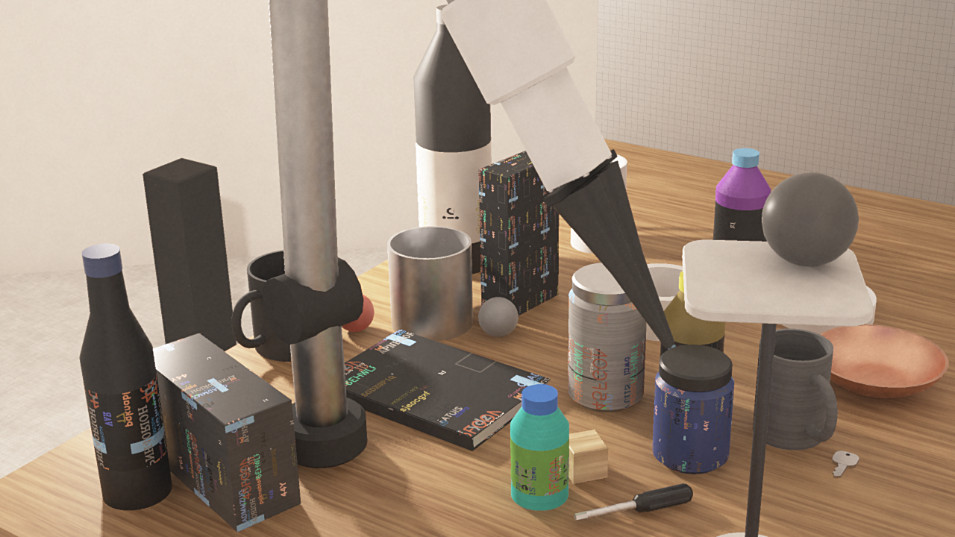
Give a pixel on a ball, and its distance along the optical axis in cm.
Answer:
(498,317), 136.6 cm

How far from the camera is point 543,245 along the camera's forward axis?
56.49 inches

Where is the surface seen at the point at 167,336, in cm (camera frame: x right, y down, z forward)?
(-76.5, 16.8, 318.9)

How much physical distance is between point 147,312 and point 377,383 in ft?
7.528

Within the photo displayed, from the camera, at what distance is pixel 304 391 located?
3.777 ft

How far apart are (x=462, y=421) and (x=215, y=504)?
0.241m

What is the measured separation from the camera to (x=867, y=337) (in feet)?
4.367

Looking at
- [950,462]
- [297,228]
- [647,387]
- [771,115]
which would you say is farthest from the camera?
[771,115]

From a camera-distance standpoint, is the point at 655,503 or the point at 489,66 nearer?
the point at 489,66

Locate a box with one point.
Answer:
(227,432)

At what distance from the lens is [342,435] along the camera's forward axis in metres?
1.156

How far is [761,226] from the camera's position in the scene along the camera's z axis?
1.491 m

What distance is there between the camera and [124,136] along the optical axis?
3.556m

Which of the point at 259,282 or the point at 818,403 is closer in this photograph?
the point at 818,403

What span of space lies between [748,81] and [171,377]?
1015mm

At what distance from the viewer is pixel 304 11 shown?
0.998 meters

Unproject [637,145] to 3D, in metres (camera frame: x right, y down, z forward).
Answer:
(0.241, -0.185, 1.947)

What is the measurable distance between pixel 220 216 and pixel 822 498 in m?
2.211

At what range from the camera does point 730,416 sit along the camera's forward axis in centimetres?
113.4
